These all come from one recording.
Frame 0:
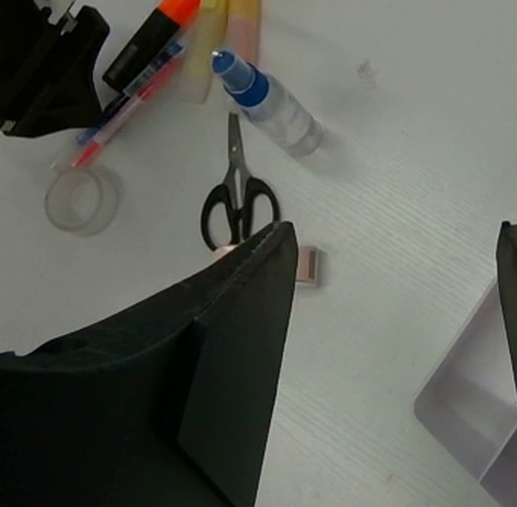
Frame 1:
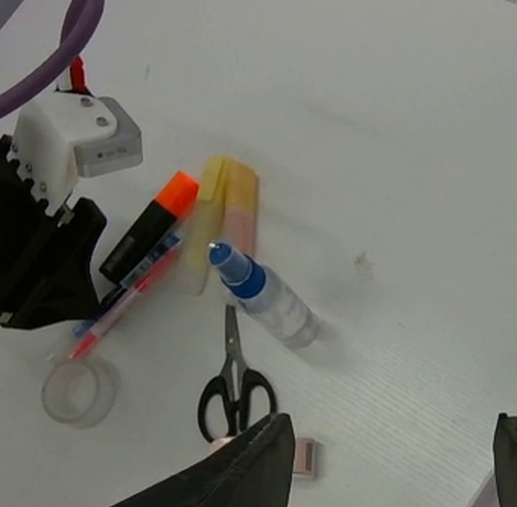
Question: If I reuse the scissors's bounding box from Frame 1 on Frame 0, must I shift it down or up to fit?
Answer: Up.

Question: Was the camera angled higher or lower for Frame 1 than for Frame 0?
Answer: Higher.

